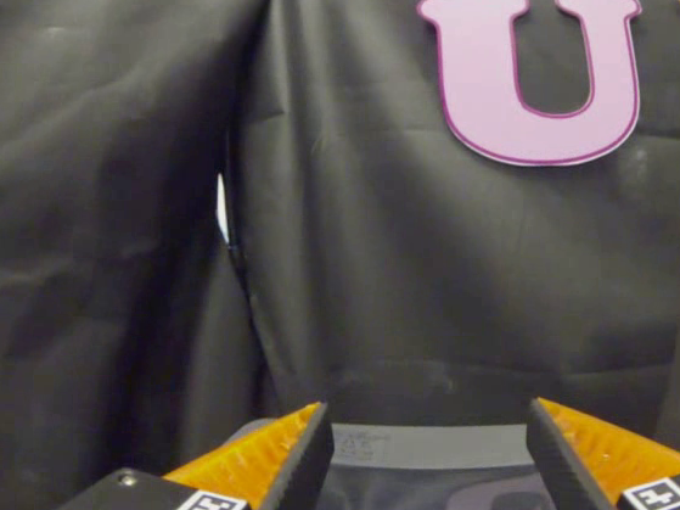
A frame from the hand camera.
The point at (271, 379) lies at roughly 552 mm from the camera.
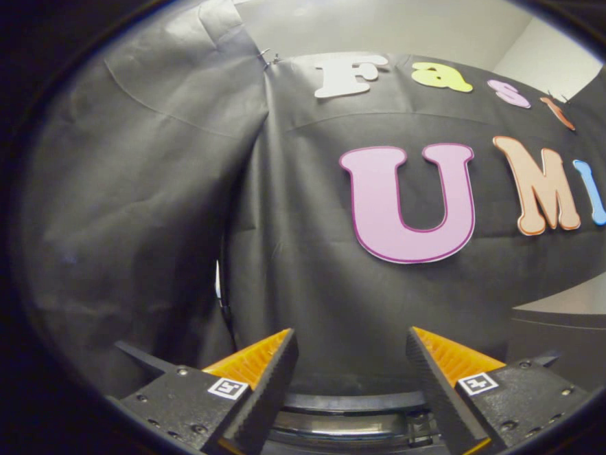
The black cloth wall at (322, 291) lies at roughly 422 mm from the camera.
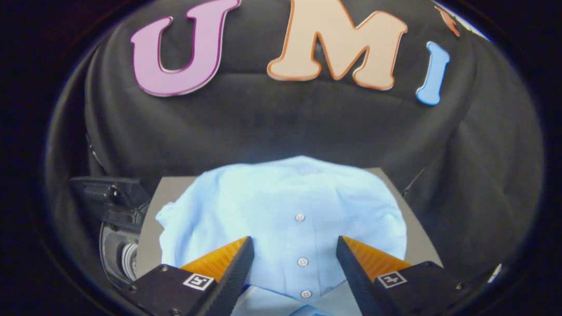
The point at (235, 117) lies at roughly 380 mm from the camera.
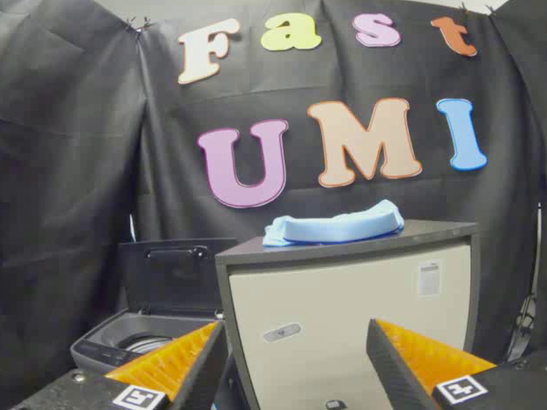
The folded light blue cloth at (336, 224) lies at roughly 370 mm from the camera.
